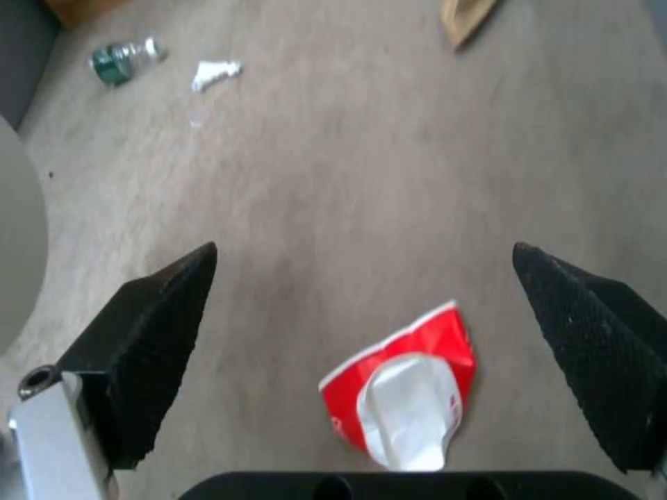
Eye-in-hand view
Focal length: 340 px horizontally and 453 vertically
The depth offset of the spot at column 243, row 426 relative to the cup at column 403, row 389 is 8 cm.
In camera coordinates, the spot at column 478, row 176 has a depth of 40 cm.
The extra depth of the spot at column 71, row 107 over the spot at column 369, row 48 is 29 cm.
The spot at column 391, row 105 appears at a camera distance of 49 cm.
The spot at column 64, row 323 appears at a camera distance of 56 cm.
The distance from the camera to the spot at column 382, row 460 comes out to 30 cm.
